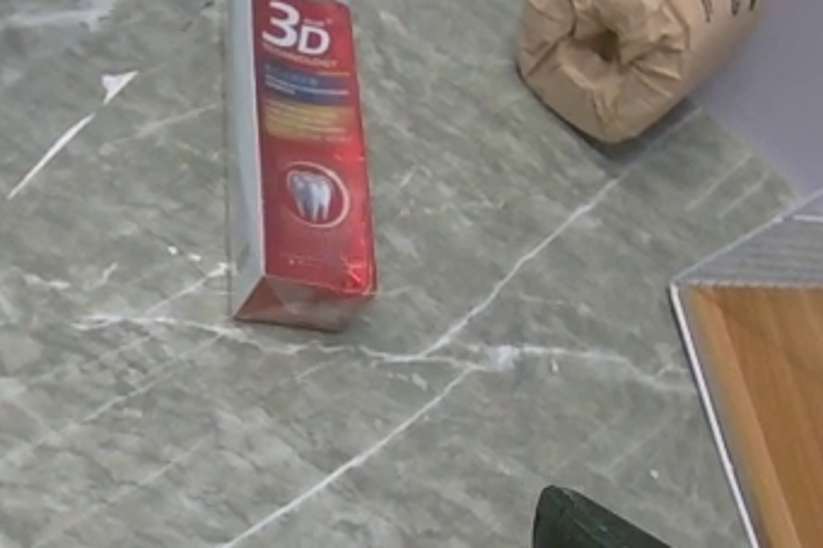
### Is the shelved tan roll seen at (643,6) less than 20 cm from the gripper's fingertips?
No

